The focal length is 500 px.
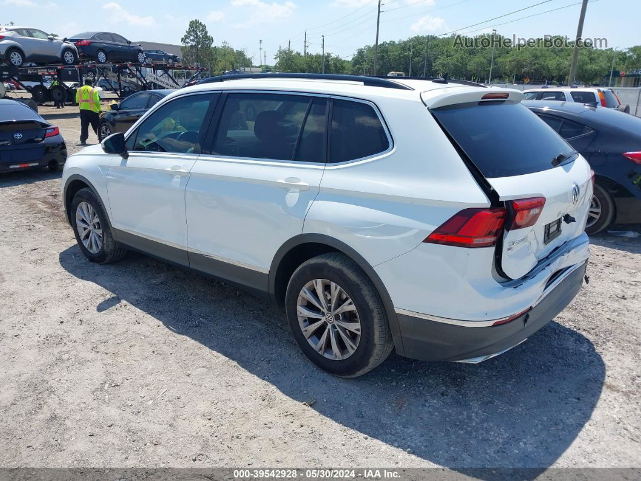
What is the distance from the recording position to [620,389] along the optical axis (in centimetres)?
325

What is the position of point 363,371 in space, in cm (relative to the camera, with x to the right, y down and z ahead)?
(28, 85, 322)

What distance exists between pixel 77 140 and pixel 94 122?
116 cm

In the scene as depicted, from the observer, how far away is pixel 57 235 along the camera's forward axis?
21.4 ft

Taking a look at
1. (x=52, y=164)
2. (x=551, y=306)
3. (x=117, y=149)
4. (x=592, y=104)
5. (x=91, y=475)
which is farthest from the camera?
(x=52, y=164)

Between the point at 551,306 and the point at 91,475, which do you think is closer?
the point at 91,475

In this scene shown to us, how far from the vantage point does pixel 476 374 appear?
3453mm

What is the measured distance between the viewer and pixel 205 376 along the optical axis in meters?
3.44

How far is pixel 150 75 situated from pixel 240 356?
30364 millimetres

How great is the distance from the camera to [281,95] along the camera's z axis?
362 centimetres

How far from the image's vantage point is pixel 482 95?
10.3 feet

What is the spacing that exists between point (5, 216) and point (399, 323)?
6813mm

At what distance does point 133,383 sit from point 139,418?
40 centimetres

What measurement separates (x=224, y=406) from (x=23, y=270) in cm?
341

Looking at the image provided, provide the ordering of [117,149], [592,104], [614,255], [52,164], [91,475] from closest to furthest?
[91,475], [117,149], [614,255], [592,104], [52,164]

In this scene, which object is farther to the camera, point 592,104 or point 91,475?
point 592,104

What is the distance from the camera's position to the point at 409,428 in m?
2.92

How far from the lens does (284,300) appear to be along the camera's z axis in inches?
147

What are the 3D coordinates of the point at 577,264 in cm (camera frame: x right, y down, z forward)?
(176, 16, 340)

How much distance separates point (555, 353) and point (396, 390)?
1.31 meters

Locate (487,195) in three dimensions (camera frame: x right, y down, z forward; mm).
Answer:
(887, -237, 2644)

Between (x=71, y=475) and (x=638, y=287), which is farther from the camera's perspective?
(x=638, y=287)

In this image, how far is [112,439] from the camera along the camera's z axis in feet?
9.34
